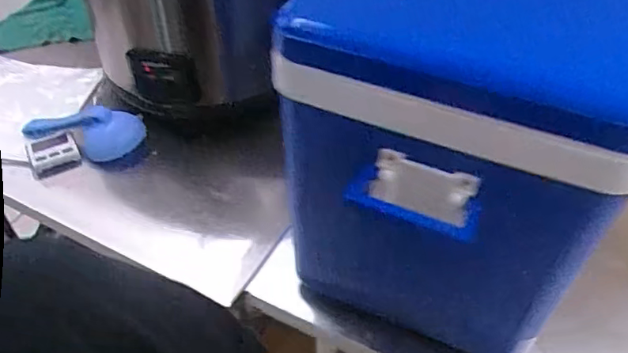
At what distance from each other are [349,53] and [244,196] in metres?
0.467

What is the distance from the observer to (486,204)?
1.591 feet

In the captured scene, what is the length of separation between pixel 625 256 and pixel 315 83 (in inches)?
23.11

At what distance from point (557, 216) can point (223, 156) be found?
2.153 ft

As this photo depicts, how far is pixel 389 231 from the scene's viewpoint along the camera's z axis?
23.34 inches

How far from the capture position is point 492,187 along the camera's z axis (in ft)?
1.523

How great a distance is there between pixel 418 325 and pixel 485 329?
0.266 feet

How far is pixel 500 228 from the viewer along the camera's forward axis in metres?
0.507

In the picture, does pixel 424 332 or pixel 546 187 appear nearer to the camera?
pixel 546 187

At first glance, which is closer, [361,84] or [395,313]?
[361,84]

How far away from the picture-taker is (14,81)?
3.553 ft

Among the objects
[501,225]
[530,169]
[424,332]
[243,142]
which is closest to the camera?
[530,169]

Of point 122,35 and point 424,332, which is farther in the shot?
point 122,35

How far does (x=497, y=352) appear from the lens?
25.11 inches

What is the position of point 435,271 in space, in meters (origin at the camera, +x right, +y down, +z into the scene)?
(0.128, 0.099, 0.604)

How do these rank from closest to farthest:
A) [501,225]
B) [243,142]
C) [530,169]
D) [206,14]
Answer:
[530,169]
[501,225]
[206,14]
[243,142]

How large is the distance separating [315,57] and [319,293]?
361mm

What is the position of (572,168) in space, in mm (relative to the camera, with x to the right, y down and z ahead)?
(190, -6, 424)

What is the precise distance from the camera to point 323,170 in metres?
0.575

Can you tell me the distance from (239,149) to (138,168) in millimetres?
183

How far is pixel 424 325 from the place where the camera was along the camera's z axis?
2.196ft

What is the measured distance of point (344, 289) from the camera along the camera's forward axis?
2.309 ft

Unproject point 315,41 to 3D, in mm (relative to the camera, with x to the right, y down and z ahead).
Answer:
(1, -109, 466)
